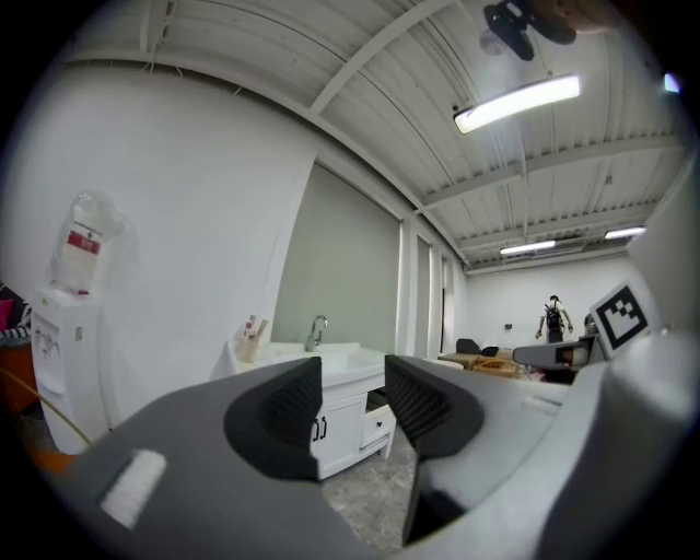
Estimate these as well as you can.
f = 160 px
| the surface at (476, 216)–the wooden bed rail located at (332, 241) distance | not found |
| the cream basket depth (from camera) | not in this picture |
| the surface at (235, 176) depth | 86.4 centimeters |
